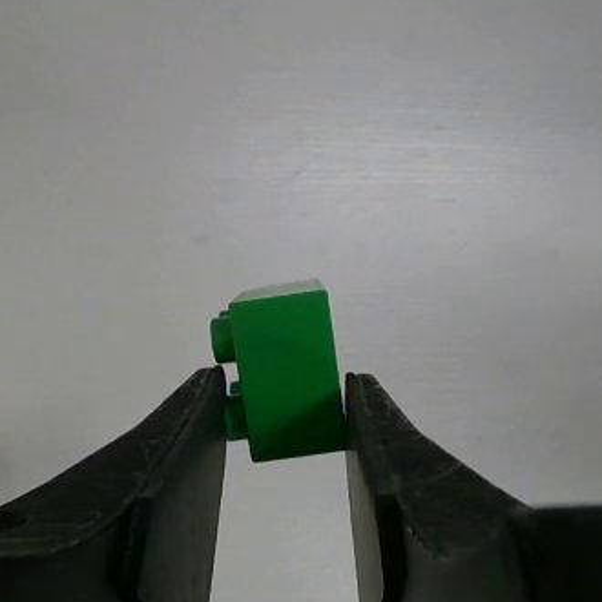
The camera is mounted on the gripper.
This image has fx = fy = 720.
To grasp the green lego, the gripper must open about 2.1 cm.
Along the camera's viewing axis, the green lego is 14.7 cm out.
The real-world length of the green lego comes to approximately 3.5 cm.
